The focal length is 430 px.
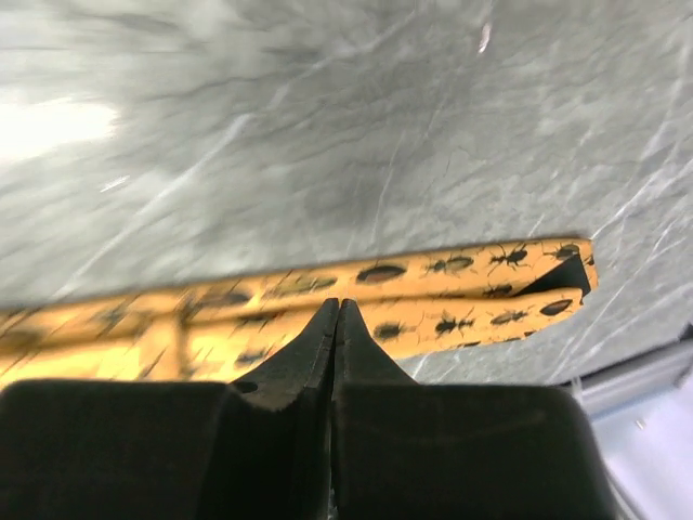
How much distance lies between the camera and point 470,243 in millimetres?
206

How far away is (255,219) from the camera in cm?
15.7

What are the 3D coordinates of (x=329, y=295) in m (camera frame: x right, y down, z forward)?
(-0.011, 0.017, 0.190)

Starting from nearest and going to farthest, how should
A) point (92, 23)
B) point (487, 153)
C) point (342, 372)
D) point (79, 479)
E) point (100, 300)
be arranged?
point (79, 479) < point (342, 372) < point (92, 23) < point (100, 300) < point (487, 153)

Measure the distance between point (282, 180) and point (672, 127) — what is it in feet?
0.623

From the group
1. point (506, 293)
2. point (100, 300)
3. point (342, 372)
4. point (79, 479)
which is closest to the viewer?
point (79, 479)

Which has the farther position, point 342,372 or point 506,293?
point 506,293

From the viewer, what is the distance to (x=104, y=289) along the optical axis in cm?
15.4

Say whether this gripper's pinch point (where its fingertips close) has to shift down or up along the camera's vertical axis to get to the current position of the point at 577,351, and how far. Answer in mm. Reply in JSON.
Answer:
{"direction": "down", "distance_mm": 54}

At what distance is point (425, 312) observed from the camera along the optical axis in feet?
0.703

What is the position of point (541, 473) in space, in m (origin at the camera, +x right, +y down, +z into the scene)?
(0.013, 0.015, 0.030)

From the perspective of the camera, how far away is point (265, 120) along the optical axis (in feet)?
0.445

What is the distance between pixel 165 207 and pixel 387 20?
3.66 inches

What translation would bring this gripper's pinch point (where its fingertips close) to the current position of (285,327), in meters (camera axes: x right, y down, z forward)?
(-0.025, 0.012, 0.037)

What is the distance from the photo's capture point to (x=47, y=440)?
3.1cm

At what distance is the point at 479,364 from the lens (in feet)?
0.941

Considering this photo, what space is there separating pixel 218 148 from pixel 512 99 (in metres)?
0.110

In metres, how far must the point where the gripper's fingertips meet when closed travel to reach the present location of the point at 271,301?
0.042

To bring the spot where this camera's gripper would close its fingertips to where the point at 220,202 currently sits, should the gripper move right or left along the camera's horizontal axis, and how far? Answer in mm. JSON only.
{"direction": "left", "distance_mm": 41}

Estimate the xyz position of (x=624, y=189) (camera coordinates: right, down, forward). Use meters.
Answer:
(0.140, -0.036, 0.220)

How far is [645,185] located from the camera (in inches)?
8.83

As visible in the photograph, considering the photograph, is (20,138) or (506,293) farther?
(506,293)

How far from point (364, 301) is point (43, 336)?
0.127 meters

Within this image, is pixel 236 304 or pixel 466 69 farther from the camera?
pixel 236 304

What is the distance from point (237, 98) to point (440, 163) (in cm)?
8.1

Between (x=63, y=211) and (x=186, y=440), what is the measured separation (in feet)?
0.429

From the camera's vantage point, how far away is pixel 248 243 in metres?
0.163
